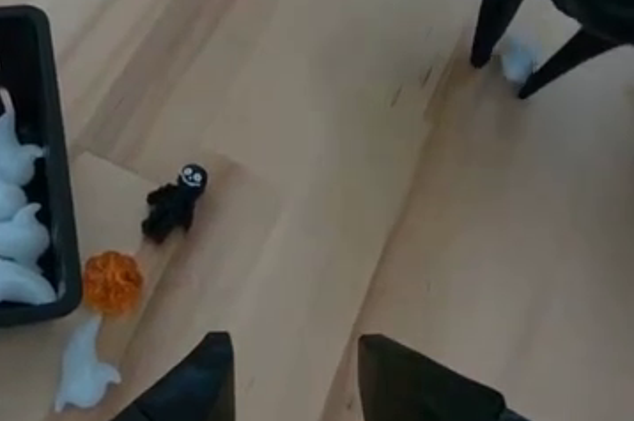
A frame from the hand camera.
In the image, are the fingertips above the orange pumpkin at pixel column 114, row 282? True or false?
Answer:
False.
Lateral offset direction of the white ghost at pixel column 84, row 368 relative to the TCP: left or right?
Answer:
Left.
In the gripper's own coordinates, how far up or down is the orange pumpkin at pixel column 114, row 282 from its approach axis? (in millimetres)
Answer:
Down 25 millimetres.
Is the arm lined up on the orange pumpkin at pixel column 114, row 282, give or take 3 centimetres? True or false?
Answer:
False.
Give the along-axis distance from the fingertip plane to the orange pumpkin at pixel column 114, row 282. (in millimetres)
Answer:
106 millimetres.
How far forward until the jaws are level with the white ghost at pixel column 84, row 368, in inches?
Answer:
3.4 inches.
